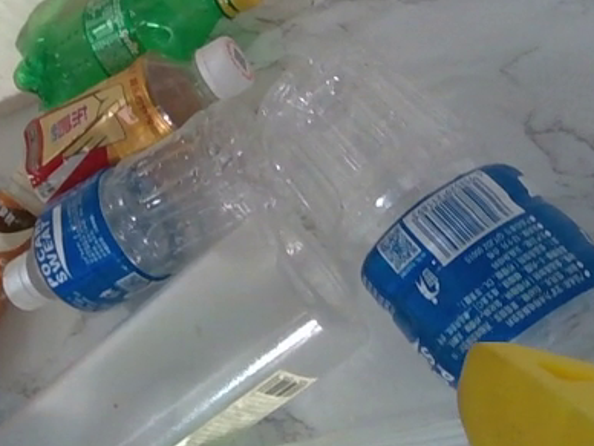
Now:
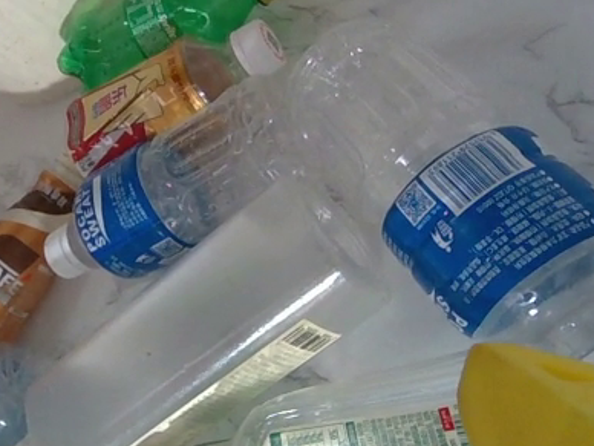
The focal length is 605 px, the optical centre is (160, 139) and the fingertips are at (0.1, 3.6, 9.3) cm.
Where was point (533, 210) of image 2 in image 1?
[524, 261]
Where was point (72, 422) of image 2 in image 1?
out of view
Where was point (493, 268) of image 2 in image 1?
[484, 325]
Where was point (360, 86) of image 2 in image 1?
[337, 117]
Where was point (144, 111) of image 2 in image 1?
[106, 134]
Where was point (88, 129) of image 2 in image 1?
[46, 153]
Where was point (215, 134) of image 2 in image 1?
[181, 164]
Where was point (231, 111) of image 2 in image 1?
[199, 140]
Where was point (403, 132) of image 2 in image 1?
[385, 170]
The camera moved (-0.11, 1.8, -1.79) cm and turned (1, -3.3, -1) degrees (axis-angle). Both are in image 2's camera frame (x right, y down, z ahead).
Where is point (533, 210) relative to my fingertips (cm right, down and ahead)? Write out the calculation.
Match in image 1: (524, 261)
Lens distortion: small
Corrected for the turn = (524, 261) rotated by (-1, 3.3, 1) degrees = (572, 284)
Disparity in y = 284 - 210 = 74 px
Pixels from centre = 284 - 139 = 145 px
Depth = (focal length × move down - pixels from centre × move ahead) / disparity = (605 × 1.8 - 145 × (-1.79)) / 74 = (1089 - (-259.55)) / 74 = 1348.55 / 74 = 18.2 cm
Right of the camera = (x - centre x) × depth / focal length = (533 - 160) × 18.2 / 605 = 11.2 cm
Down from the camera = (y - centre y) × depth / focal length = (210 - 139) × 18.2 / 605 = 2.1 cm
From the fingertips = (right, down, depth) - fingertips = (11.2, 2.1, 18.2) - (0.1, 3.6, 9.3) = (11.1, -1.5, 8.9) cm
Is that point where the fingertips would close? no
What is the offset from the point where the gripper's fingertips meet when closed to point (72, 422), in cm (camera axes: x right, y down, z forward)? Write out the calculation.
Match in image 1: out of view, so can't triangulate
Depth ≈ 26.9 cm
Right of the camera = (x - centre x) × depth / focal length = (72 - 160) × 26.9 / 605 = -3.9 cm
Down from the camera = (y - centre y) × depth / focal length = (422 - 139) × 26.9 / 605 = 12.6 cm
From the fingertips = (right, down, depth) - fingertips = (-3.9, 12.6, 26.9) - (0.1, 3.6, 9.3) = (-4.0, 9.0, 17.6) cm
Is that point where the fingertips would close? no
